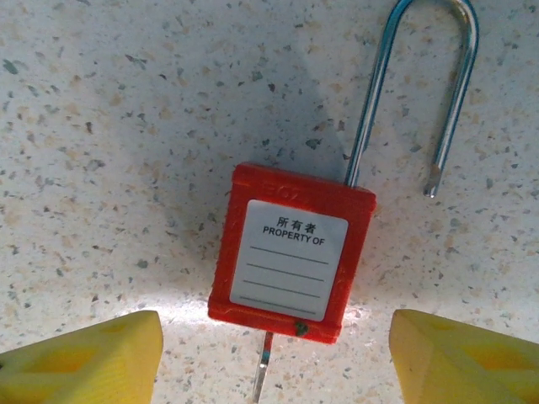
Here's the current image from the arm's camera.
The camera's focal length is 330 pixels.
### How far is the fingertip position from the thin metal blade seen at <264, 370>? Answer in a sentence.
From the fingertips, the distance to the thin metal blade seen at <264, 370> comes to 35 millimeters.

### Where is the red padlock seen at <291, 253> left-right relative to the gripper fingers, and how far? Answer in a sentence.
The sideways correction needed to align the end effector with the red padlock seen at <291, 253> is 4 millimeters right.

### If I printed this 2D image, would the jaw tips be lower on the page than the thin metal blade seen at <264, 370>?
No.

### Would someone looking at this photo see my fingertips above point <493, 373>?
Yes.

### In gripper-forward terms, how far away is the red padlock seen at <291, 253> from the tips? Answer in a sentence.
The forward offset of the red padlock seen at <291, 253> from the gripper's fingertips along the approach axis is 6 millimeters.

